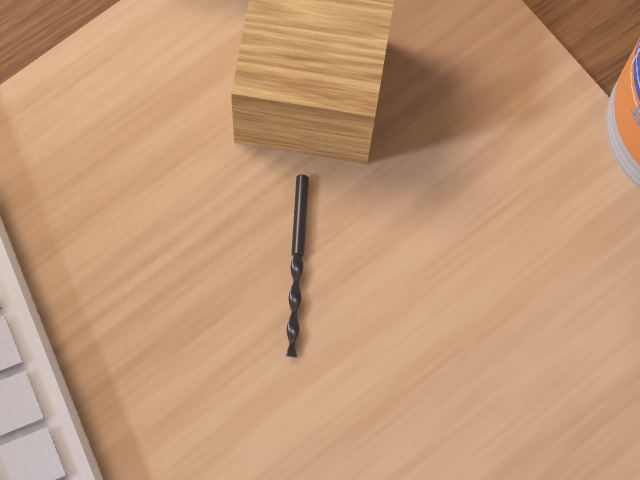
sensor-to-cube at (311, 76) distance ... 51.6 cm.
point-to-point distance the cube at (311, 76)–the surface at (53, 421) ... 13.2 cm.
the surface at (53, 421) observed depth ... 51.5 cm.
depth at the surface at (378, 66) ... 51.8 cm.
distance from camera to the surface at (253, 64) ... 51.7 cm.
